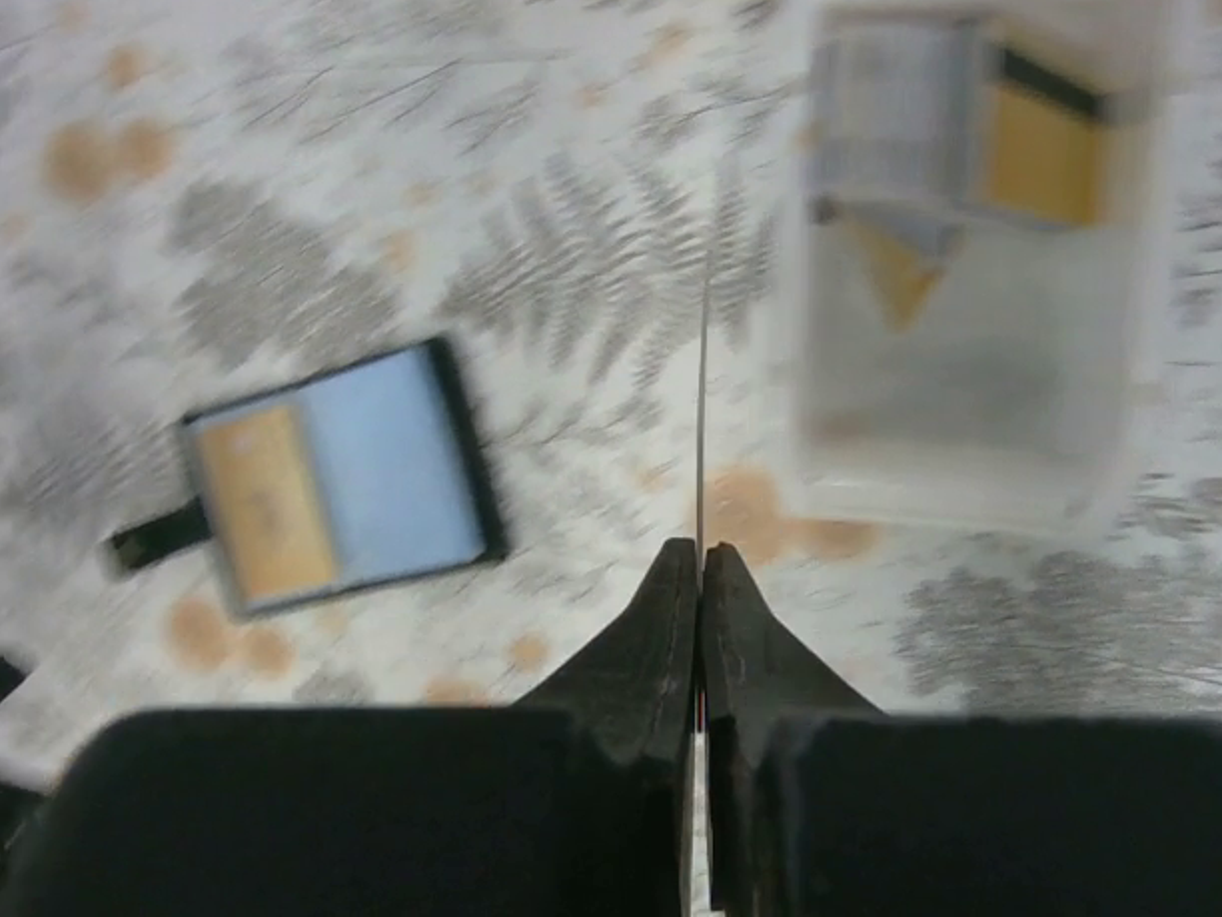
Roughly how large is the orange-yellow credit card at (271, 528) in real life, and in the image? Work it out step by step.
Real size ≈ 8.9 cm
Endpoints: (242, 415), (290, 597)
Size in pixels = sqrt((290 - 242)^2 + (597 - 415)^2) = 188 px
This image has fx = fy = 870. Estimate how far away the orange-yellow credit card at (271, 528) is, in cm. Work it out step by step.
Depth = focal length * real size / size in pixels = 870 * 8.9 / 188 = 41.2 cm
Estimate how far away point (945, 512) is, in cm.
34.9
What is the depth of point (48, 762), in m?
0.47
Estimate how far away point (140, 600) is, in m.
0.44
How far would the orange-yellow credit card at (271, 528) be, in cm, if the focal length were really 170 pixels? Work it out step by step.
Depth = focal length * real size / size in pixels = 170 * 8.9 / 188 = 8.0 cm
